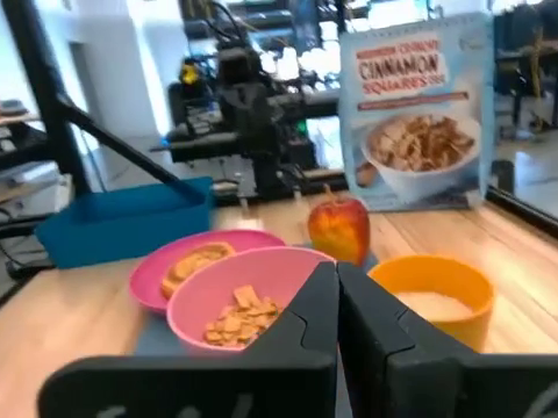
From where this photo was taken, how far away is the spot at (399, 244)? Answer: About 504 millimeters
How big is the depth gap between the spot at (514, 77) and the spot at (446, 49)? Answer: About 3699 millimeters
How far does the spot at (117, 69) lie from the point of view of this shot? Answer: About 5002 millimeters
